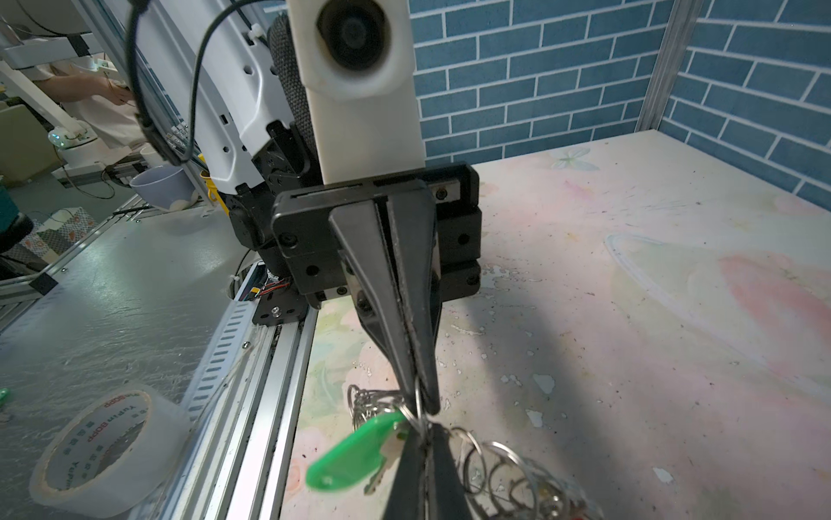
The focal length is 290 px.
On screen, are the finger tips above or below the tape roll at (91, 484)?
In the photo, the finger tips are above the tape roll at (91, 484).
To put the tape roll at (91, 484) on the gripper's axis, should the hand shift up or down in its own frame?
Move down.
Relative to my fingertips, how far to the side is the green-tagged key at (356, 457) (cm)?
2.2 centimeters to the left.
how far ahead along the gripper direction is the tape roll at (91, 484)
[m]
0.077 meters along the approach axis.
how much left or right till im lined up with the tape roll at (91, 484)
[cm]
26.1 centimeters to the left, more or less.
